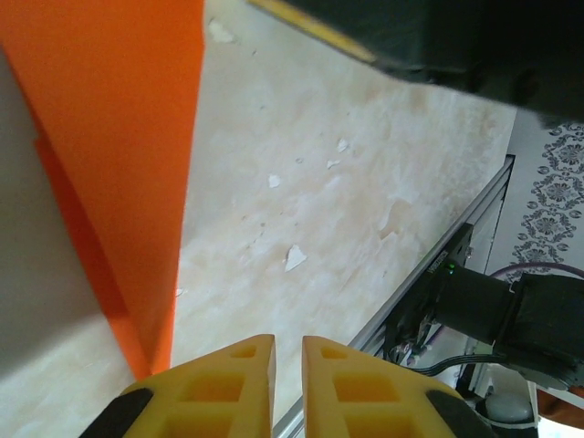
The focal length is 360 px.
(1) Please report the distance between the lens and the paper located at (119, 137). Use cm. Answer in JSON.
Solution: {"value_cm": 8.8}
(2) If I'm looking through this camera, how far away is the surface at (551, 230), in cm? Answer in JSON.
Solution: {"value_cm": 55.4}
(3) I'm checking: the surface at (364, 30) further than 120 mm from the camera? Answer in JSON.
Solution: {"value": false}
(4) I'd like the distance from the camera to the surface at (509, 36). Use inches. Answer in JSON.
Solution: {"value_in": 2.6}
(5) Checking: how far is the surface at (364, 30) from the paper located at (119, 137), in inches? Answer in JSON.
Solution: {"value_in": 2.4}
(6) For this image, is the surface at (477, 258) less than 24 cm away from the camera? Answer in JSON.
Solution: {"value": false}
